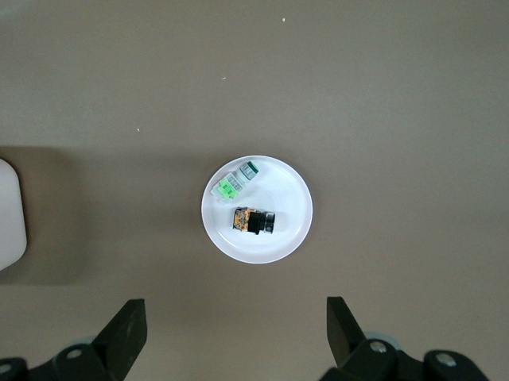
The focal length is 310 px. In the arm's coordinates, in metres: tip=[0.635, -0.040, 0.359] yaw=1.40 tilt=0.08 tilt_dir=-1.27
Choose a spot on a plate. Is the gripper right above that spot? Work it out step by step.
Plate: at (278, 190)
Where the gripper would land: (264, 194)
Gap right in the image ≈ 0.024 m
Gap up in the image ≈ 0.006 m
Image right, in the arm's axes = (cos(yaw), sin(yaw)) = (cos(1.40), sin(1.40)) = (0.170, 0.985)
Image up, in the arm's axes = (-sin(yaw), cos(yaw)) = (-0.985, 0.170)
Move = gap right × image right + gap up × image up = 0.024 × (0.170, 0.985) + 0.006 × (-0.985, 0.170) = (-0.002, 0.025) m
Target = tip + move = (0.635, -0.040) + (-0.002, 0.025) = (0.633, -0.015) m
Distance to move = √((-0.002)² + 0.025²) = 0.025 m
Lined up (within 0.02 m)? 0.025 ≥ 0.02, so no
